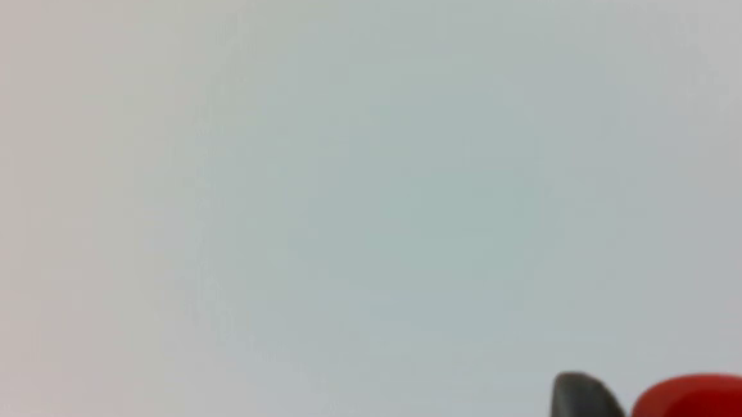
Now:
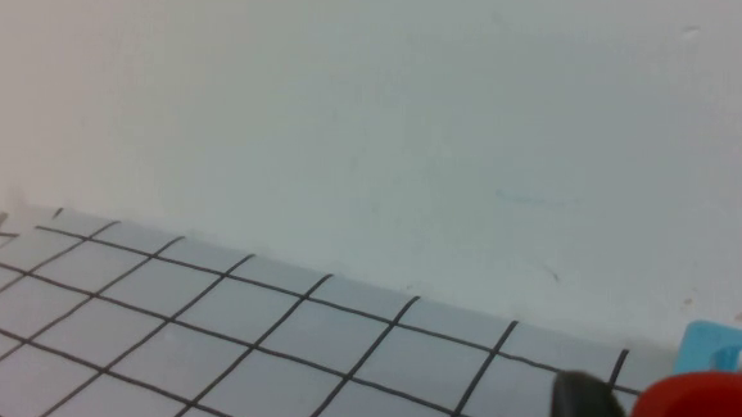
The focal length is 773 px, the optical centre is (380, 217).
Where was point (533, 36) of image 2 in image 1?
[480, 331]
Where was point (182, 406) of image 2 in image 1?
out of view
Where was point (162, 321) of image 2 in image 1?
out of view
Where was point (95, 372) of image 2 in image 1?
out of view
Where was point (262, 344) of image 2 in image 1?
out of view
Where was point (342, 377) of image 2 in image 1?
out of view
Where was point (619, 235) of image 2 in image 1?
out of view
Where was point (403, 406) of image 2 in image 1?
out of view
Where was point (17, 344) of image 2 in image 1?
out of view
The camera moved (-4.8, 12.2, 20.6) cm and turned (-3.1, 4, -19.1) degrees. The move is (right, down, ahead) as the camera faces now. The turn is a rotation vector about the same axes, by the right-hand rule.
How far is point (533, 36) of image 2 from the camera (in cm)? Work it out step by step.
Match in image 1: (480, 331)
Lens distortion: small
Corrected for the turn = (480, 331) rotated by (3.1, -4, 19.1) degrees = (391, 306)
Disparity in y = 306 − 36 = 270 px
Pixels from centre = 306 − 217 = 89 px
Depth = (focal length × move down − pixels from centre × move ahead) / disparity = (773 × 12.2 − 89 × 20.6) / 270 = (9430.6 − 1833.4) / 270 = 7597.2 / 270 = 28.1 cm
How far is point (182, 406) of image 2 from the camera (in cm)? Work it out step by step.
Match in image 1: out of view, so can't triangulate
Depth by eye ≈ 29.1 cm
